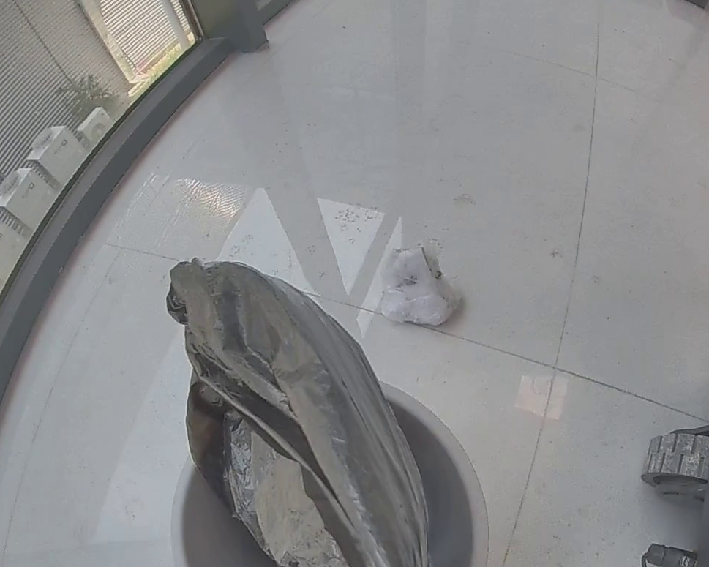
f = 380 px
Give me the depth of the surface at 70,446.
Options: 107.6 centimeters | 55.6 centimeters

55.6 centimeters

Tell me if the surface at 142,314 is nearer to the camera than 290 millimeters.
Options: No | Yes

No

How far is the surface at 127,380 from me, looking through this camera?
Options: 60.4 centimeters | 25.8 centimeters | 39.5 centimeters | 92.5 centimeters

60.4 centimeters

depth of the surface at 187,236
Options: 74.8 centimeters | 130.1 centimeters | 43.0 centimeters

74.8 centimeters

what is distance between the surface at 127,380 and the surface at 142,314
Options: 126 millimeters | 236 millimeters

126 millimeters

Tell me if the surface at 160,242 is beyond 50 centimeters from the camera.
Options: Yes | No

Yes

